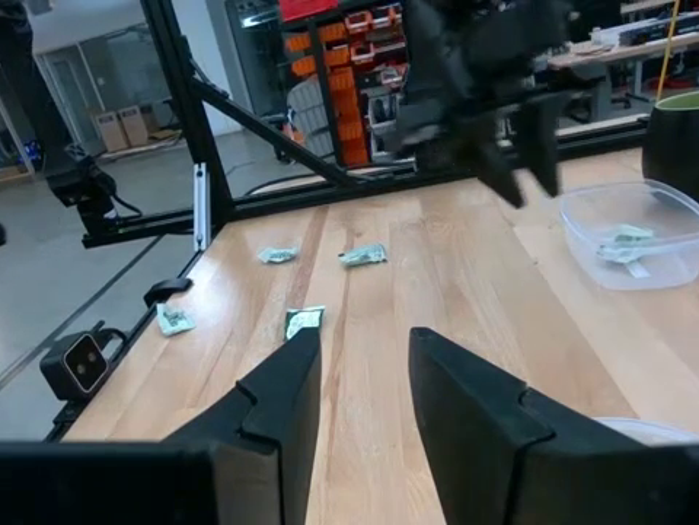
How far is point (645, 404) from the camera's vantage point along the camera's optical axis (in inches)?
11.69

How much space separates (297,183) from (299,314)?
0.413 meters

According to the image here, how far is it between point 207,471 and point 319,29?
2435mm

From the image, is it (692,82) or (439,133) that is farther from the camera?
(692,82)

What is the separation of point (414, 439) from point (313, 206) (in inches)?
20.51

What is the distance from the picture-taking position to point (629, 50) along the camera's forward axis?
192.6 centimetres

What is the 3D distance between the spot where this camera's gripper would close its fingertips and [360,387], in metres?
0.260

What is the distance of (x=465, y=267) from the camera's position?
0.493 meters

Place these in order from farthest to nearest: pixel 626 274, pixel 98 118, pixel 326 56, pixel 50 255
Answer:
pixel 98 118, pixel 50 255, pixel 326 56, pixel 626 274

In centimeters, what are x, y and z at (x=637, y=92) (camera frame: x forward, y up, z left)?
(301.4, 104.6, -176.2)

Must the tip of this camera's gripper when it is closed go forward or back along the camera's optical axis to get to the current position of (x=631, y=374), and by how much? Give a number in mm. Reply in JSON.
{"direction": "forward", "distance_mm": 211}

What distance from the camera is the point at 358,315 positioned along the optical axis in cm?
45.0

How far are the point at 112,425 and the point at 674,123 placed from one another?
1.917 ft

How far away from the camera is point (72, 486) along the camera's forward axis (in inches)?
1.33

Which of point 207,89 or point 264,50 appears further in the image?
point 264,50

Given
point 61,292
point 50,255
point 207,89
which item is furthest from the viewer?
point 50,255

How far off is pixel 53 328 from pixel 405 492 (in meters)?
2.693

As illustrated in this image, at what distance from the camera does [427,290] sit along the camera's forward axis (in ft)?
1.531

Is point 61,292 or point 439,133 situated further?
point 61,292

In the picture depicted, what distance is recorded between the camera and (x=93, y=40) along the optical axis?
4147 millimetres

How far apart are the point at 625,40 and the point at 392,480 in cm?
227.9

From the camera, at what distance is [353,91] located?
7.618ft

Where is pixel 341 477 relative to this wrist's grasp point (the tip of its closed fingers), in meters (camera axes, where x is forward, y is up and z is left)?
(0.179, -0.113, 0.008)

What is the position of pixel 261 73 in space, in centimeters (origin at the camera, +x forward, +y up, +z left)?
(450.1, 182.9, 86.5)

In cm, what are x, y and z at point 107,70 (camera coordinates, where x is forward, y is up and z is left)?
(423.7, 180.1, 228.5)

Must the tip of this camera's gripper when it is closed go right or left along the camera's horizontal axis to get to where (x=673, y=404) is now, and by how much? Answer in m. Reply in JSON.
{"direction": "right", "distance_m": 0.190}

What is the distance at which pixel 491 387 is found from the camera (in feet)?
0.250
